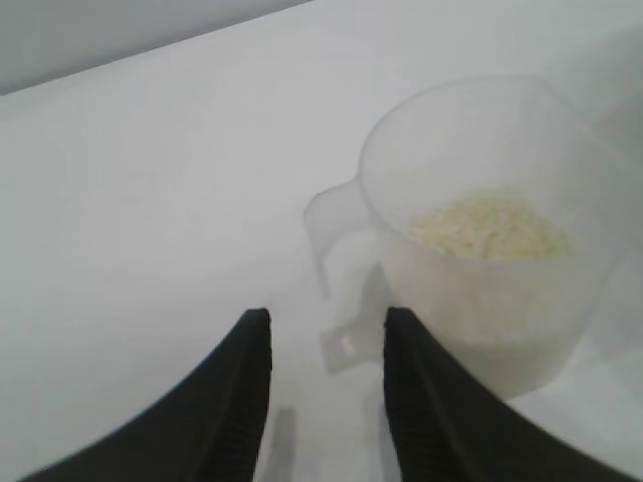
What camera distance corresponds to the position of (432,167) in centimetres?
23.9

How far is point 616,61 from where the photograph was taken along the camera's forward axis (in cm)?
27.2

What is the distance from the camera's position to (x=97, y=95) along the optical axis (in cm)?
33.6

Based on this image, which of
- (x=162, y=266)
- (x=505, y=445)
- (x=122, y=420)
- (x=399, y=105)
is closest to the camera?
(x=505, y=445)

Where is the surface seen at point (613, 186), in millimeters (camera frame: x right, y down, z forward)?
(118, -17, 216)

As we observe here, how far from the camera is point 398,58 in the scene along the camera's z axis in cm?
30.9

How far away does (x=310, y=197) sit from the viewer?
241mm

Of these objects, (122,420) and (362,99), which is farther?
(362,99)

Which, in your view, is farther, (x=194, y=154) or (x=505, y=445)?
(x=194, y=154)

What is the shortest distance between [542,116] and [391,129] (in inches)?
2.85

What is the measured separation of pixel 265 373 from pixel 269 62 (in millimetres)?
258

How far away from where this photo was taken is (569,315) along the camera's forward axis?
0.581 feet

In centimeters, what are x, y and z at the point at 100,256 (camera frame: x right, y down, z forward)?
(-10.3, 1.3, 23.6)

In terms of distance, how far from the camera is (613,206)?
0.21m

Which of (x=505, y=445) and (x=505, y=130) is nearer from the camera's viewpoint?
(x=505, y=445)

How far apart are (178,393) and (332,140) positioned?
0.652 ft

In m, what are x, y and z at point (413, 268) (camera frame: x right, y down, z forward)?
(0.032, 0.016, 0.197)

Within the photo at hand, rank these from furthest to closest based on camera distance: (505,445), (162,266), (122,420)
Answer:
(162,266)
(122,420)
(505,445)

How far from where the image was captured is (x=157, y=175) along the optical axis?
0.887 ft

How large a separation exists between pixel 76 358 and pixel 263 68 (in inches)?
8.01

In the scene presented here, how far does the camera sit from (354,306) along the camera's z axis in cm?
19.6

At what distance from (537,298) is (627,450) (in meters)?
0.05

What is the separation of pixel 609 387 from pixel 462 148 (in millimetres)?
122
